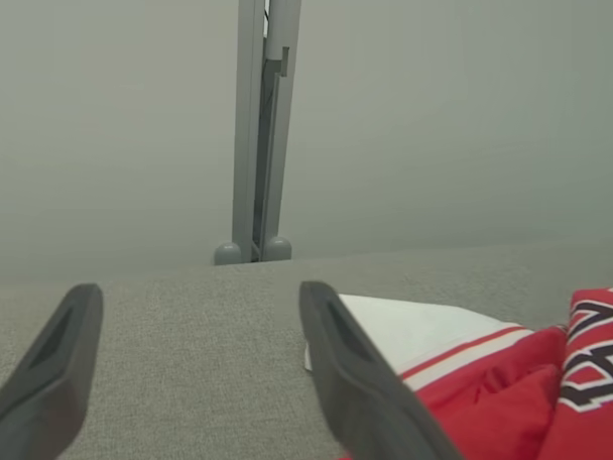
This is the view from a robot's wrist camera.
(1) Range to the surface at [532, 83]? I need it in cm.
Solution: 74.5 cm.
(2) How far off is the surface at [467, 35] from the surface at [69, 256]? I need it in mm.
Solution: 601 mm.
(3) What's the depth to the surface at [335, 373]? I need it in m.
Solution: 0.085 m.
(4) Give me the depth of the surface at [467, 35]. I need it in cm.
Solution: 68.9 cm.
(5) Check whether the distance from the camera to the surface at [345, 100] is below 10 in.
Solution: No.
